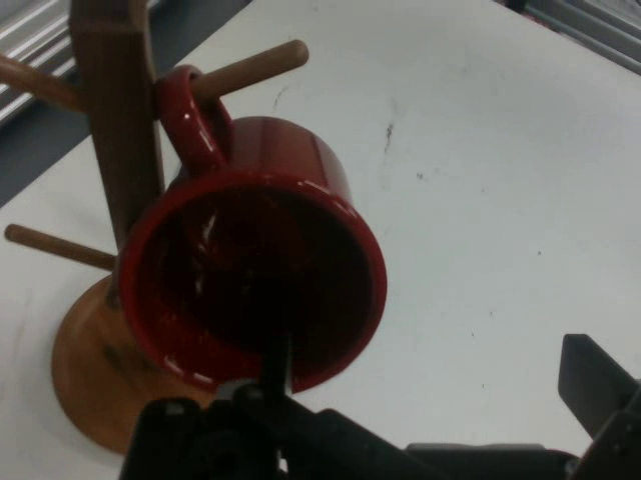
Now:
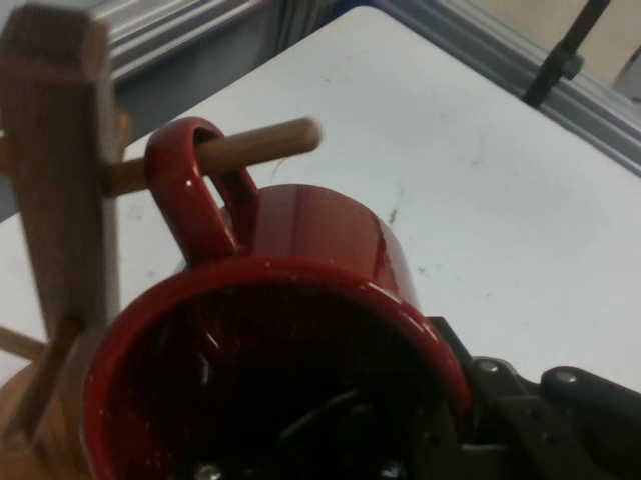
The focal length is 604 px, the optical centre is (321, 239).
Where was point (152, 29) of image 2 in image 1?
out of view
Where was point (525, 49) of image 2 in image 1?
out of view
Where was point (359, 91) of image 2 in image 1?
[348, 14]
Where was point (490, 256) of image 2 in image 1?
[482, 157]
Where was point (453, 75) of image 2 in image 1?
out of view
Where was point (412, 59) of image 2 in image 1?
out of view
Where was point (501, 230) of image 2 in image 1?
[491, 132]
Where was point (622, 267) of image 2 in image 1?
[607, 154]
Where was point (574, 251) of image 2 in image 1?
[561, 144]
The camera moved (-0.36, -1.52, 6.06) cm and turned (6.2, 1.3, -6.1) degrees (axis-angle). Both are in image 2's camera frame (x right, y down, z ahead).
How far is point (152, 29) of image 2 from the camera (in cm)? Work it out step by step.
In image 1: out of view, so can't triangulate
Depth ~ 65.6 cm
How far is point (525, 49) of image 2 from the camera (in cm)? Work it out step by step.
In image 1: out of view, so can't triangulate
Depth ~ 87.9 cm
